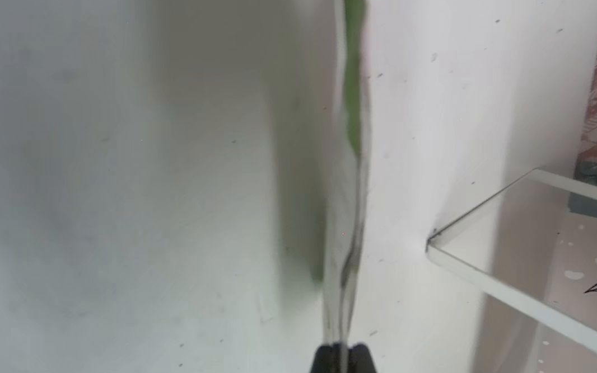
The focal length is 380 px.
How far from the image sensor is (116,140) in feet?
0.384

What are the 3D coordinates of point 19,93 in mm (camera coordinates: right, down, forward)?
(-69, -22, 102)

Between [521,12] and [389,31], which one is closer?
[389,31]

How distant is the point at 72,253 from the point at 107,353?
0.036 metres

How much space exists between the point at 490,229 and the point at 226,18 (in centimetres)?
30.7

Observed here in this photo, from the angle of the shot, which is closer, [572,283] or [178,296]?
[178,296]

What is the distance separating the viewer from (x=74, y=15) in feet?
0.337

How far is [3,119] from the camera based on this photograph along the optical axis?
0.331ft

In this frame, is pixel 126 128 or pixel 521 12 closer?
pixel 126 128

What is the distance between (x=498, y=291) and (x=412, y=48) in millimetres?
152

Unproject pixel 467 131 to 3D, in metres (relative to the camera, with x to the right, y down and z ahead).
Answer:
(0.122, -0.037, 0.257)

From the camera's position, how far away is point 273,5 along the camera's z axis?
135mm

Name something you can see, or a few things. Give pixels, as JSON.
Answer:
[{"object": "seed bag", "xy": [353, 79]}]

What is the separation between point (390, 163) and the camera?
210 mm

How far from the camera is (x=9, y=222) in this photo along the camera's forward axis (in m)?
0.107

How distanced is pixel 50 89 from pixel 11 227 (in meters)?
0.035

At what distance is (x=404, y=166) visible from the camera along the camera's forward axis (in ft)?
0.723

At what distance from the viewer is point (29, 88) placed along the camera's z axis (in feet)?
0.336
